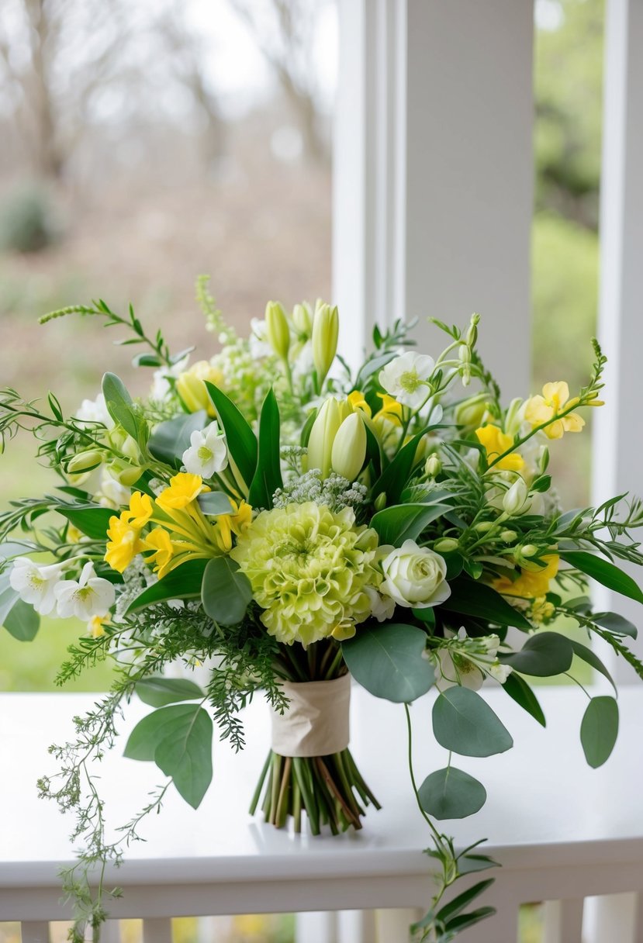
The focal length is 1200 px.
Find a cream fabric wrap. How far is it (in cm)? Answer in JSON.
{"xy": [313, 719], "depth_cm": 87.8}
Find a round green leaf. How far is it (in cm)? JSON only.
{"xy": [389, 661], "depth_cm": 77.0}
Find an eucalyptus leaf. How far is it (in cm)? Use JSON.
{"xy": [178, 747], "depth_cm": 81.4}
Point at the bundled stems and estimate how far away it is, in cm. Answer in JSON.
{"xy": [312, 773], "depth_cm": 90.8}
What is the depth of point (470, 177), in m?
1.193
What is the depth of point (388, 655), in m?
0.775
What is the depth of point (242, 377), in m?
0.972
